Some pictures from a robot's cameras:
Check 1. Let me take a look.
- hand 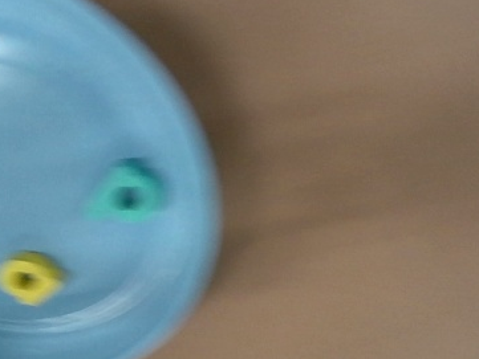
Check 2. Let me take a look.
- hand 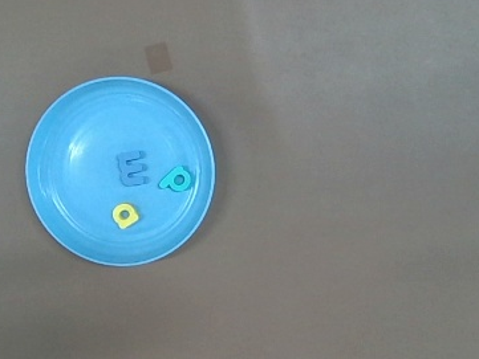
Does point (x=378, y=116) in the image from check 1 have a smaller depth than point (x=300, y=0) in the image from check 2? Yes
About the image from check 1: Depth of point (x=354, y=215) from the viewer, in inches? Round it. Around 9in
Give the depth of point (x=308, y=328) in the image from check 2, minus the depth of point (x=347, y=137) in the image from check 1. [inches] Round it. 14in
